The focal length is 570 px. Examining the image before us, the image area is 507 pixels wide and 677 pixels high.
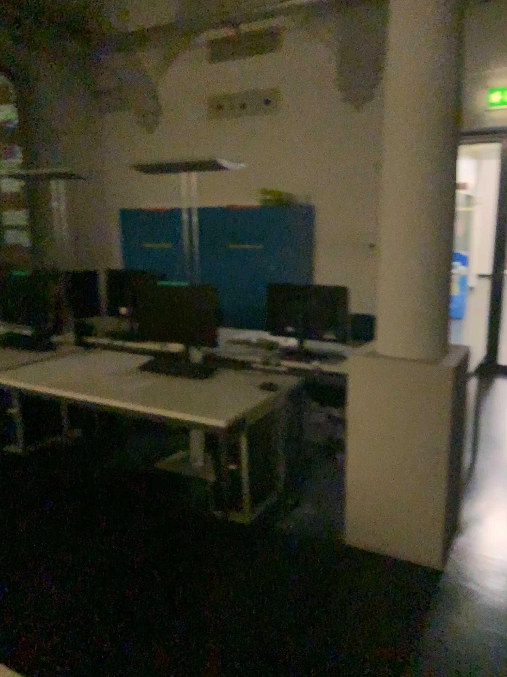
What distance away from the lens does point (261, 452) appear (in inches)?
117

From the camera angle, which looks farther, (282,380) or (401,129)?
(282,380)

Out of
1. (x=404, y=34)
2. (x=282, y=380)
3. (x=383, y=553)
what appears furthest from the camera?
(x=282, y=380)

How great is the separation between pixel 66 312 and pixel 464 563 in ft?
10.6

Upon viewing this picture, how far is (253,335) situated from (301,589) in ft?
6.38

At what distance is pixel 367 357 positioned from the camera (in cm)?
263

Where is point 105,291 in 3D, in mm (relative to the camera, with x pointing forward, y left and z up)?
(4270, 1103, 301)

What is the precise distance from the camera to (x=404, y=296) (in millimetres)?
2576

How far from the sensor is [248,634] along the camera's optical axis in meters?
2.21

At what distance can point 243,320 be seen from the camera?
4.88 meters

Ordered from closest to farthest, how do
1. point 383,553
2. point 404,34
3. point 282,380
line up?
point 404,34 < point 383,553 < point 282,380

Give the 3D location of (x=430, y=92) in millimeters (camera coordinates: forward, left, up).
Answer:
(2365, -741, 991)

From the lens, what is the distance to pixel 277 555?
271cm

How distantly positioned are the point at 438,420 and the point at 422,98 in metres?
1.38

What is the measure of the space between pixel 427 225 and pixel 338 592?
1.62 metres

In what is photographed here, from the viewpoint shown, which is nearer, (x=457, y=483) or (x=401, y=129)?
(x=401, y=129)

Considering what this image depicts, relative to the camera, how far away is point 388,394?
2582mm

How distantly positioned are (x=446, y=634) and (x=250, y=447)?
1.22 meters

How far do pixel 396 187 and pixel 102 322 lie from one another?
2.48 meters

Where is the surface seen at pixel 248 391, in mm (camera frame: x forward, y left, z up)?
(2904, 21, -308)

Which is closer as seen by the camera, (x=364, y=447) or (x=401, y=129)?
(x=401, y=129)

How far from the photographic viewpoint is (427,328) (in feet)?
8.28

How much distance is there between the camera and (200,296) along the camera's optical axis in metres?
3.28
